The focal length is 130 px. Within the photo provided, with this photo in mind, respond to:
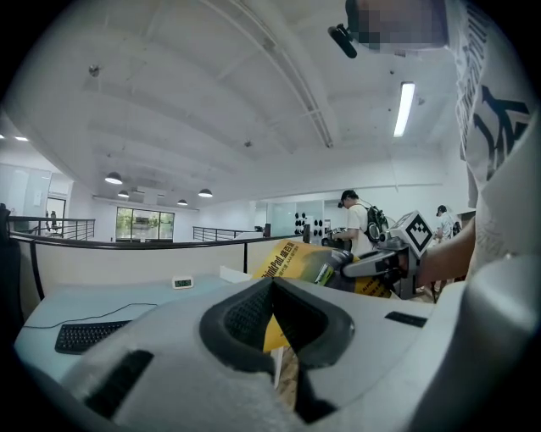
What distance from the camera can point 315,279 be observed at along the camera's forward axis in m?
0.21

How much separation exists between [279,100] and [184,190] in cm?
650.2

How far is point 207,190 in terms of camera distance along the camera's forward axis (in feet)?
14.65

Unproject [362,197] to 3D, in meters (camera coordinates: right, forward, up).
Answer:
(2.218, 2.668, 0.431)

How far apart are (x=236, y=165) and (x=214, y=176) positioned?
4.516 feet

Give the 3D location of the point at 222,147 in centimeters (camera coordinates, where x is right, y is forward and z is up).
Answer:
(-155.2, 367.5, 222.1)

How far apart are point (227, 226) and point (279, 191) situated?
2.94 meters

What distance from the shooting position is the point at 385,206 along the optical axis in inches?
92.38

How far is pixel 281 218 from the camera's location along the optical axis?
5996 mm

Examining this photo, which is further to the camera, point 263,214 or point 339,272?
point 263,214

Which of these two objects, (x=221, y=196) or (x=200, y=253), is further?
(x=221, y=196)

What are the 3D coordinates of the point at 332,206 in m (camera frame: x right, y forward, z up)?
(2.621, 5.031, 0.404)

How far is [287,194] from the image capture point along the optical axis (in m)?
3.85

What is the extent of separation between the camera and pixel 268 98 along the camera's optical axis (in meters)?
2.03

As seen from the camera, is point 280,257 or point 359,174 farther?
point 359,174

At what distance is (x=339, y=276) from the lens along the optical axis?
0.21 meters

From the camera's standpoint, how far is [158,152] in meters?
3.22

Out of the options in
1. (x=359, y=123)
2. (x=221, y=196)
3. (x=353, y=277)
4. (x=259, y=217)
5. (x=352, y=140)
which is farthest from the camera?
(x=259, y=217)

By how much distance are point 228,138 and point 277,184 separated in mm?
2093

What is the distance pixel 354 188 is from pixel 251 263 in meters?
2.91

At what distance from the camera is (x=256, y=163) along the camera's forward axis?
4.60 metres

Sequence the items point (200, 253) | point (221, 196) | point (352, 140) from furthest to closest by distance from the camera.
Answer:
point (221, 196)
point (352, 140)
point (200, 253)

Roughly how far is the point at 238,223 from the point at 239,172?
2.14 metres
